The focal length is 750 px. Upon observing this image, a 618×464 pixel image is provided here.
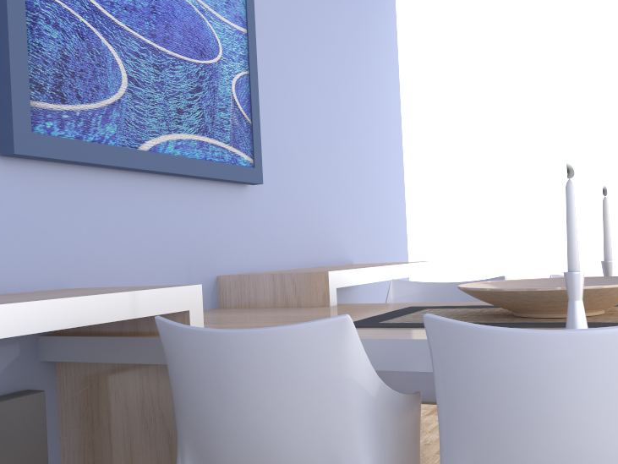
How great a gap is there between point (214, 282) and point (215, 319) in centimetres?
49

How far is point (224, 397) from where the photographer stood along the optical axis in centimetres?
142

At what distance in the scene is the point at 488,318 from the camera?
188cm

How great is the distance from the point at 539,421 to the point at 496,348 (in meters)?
0.13

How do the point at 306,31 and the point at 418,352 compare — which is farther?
the point at 306,31

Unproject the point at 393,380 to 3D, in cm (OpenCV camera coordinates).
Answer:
(31, 54, 273)

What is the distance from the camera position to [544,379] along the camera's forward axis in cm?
114

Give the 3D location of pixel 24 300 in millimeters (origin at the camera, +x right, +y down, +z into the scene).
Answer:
(-560, 135, 1470)

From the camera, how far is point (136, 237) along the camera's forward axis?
2406mm

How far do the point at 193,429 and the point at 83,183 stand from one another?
99 centimetres

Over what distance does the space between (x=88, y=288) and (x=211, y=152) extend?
0.85 m

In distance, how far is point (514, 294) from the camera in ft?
5.66

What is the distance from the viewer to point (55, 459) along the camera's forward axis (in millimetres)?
2039

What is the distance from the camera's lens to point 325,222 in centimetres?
369

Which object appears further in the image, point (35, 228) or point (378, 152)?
point (378, 152)

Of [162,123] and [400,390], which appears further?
[400,390]

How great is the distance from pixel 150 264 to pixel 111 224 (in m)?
0.22

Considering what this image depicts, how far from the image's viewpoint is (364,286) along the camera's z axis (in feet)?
13.4

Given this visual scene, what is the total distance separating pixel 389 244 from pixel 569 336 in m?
3.35

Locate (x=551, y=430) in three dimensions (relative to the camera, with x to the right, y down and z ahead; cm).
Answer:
(38, 31, 115)

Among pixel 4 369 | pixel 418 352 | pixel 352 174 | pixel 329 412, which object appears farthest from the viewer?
pixel 352 174

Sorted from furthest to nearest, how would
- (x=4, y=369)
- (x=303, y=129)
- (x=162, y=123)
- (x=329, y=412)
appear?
1. (x=303, y=129)
2. (x=162, y=123)
3. (x=4, y=369)
4. (x=329, y=412)

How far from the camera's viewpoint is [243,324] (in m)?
2.05
